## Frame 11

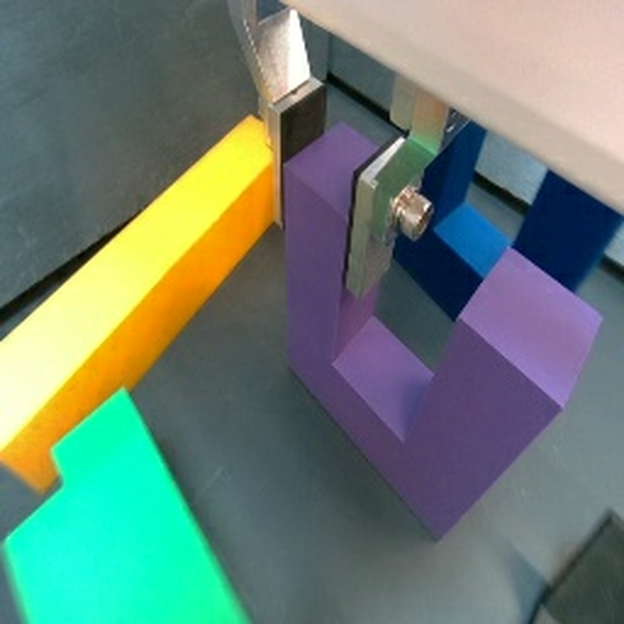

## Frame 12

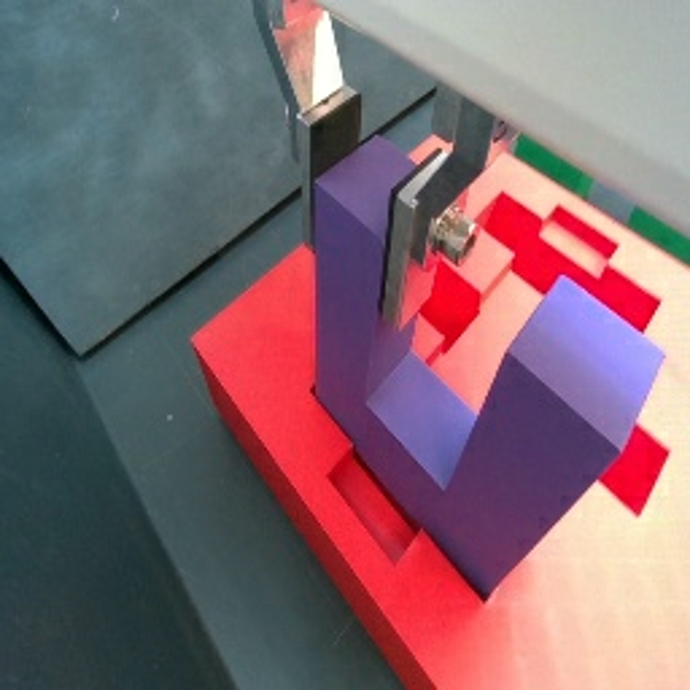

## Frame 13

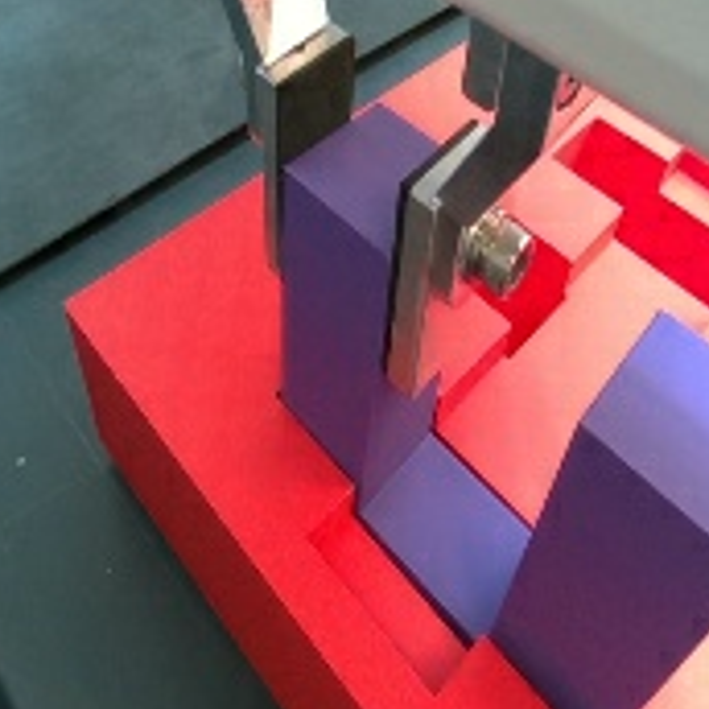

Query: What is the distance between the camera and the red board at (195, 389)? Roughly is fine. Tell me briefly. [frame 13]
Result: I'd say 18 cm.
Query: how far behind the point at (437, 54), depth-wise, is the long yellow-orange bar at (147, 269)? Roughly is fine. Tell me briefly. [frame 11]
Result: Just about 13 cm.
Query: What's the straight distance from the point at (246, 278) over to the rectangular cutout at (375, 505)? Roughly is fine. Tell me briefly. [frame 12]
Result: About 18 cm.
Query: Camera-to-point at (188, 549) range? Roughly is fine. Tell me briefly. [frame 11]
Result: Somewhere near 8 cm.
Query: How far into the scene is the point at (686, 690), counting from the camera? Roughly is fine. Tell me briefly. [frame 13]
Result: It's about 14 cm away.
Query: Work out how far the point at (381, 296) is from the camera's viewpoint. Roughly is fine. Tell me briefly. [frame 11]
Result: The camera is 24 cm from the point at (381, 296).
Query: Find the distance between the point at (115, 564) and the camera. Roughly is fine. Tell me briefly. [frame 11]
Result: I'd say 7 cm.
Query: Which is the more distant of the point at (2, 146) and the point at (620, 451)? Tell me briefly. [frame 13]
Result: The point at (2, 146) is further.
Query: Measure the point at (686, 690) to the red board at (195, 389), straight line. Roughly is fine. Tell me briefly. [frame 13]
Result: Just about 13 cm.
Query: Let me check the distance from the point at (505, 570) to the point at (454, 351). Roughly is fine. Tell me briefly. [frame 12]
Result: Around 9 cm.
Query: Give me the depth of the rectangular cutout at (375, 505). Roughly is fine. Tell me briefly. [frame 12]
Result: It's roughly 20 cm from the lens.
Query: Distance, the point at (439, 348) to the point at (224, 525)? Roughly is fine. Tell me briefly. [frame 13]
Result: Best guess: 6 cm.
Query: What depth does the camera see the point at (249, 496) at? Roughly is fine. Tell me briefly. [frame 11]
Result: Looks like 18 cm.
